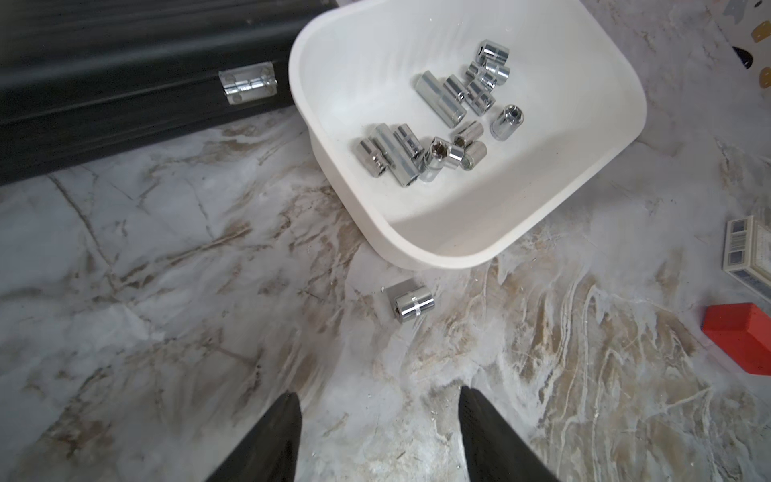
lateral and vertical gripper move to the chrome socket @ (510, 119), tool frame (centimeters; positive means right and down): 11.2, -7.7
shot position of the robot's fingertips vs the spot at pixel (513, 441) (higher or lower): higher
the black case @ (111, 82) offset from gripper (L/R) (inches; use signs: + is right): -5.4
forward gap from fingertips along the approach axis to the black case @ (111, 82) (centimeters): 9.6
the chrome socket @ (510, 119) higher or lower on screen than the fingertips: higher
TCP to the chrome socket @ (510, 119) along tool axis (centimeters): 19.5
